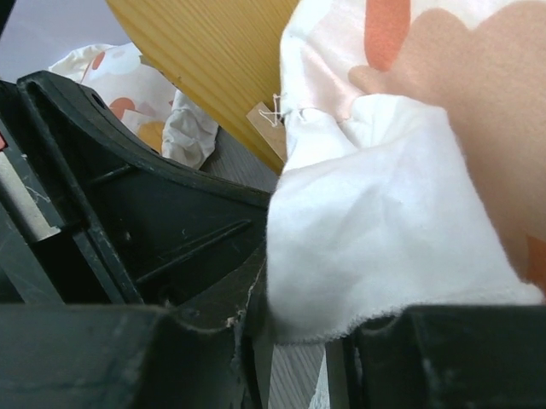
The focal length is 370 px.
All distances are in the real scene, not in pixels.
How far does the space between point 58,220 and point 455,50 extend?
12.3 cm

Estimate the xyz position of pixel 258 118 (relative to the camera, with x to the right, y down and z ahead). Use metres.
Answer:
(-0.006, -0.035, 0.153)

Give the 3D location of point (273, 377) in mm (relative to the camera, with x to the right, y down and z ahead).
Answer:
(1, 100, 213)

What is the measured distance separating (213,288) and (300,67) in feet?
0.232

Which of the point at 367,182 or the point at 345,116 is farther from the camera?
the point at 345,116

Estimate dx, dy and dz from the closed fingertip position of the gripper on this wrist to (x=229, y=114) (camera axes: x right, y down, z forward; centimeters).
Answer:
(-2.8, -5.5, 0.7)

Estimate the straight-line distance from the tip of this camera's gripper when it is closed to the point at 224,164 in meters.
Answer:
0.172

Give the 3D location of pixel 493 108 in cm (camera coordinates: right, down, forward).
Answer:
(5.1, -2.2, 8.0)

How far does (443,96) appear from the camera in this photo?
92 mm

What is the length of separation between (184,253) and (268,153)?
6.2cm

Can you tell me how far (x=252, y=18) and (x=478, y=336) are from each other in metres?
0.132

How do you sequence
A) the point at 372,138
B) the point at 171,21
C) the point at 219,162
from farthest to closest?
the point at 219,162
the point at 171,21
the point at 372,138

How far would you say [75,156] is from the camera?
0.132 m

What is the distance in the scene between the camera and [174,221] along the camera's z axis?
0.478 ft

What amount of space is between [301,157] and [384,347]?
0.179 ft

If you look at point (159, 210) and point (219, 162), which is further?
point (219, 162)

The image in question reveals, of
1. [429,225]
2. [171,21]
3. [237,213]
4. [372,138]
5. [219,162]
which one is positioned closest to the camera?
[429,225]

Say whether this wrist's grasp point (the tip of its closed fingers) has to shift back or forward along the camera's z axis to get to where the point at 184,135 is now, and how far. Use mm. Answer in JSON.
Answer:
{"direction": "forward", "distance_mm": 142}

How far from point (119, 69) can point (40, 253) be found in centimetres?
22.9

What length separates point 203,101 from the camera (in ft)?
0.482

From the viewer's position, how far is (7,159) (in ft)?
0.384

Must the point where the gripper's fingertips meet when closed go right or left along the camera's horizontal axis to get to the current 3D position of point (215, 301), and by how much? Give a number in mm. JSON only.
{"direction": "left", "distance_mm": 24}

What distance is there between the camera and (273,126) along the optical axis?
0.146 metres

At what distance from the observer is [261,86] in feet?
0.502

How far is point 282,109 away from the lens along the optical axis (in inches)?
4.72

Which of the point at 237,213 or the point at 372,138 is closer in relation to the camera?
the point at 372,138

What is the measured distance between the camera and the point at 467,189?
6.7 cm
